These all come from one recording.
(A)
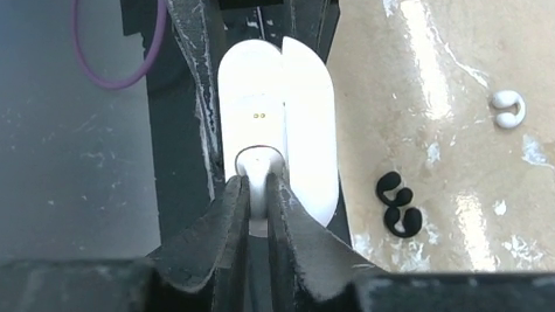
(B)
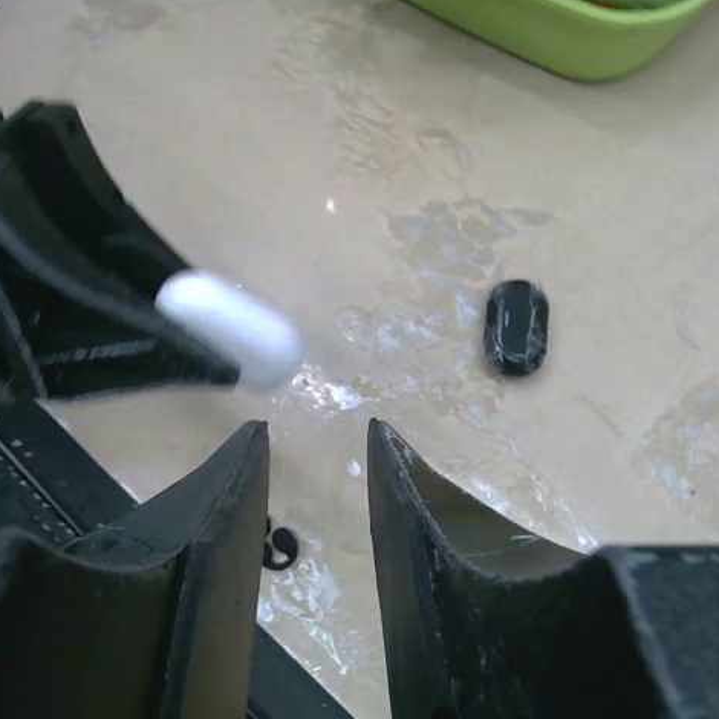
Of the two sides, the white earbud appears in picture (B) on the left.
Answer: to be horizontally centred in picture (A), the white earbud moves left.
